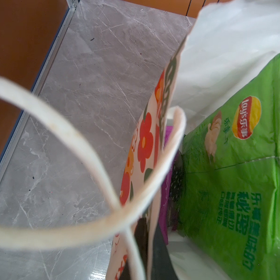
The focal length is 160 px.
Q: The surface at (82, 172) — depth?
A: Somewhere near 323 mm.
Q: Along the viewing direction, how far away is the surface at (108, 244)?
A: I'd say 291 mm.
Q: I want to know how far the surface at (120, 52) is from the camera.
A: Depth: 406 mm.
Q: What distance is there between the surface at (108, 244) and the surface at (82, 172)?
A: I'd say 134 mm.
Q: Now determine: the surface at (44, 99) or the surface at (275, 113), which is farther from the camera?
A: The surface at (44, 99) is the more distant one.
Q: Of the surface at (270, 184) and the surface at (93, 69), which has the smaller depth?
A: The surface at (270, 184) is nearer.
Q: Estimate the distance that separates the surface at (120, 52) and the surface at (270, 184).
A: It's about 411 mm.
